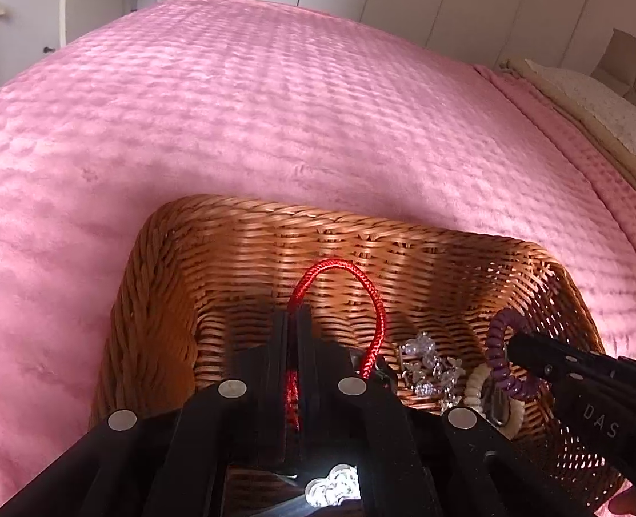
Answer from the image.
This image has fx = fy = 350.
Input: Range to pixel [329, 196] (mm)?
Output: The depth is 300 millimetres.
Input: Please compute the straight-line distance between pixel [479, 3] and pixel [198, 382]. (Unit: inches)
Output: Around 86.7 inches.
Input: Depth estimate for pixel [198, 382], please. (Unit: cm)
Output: 16.2 centimetres.
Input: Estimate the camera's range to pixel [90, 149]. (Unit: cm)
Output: Estimated at 25.5 centimetres.
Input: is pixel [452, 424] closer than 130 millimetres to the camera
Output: yes
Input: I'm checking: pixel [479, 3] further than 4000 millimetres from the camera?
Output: no
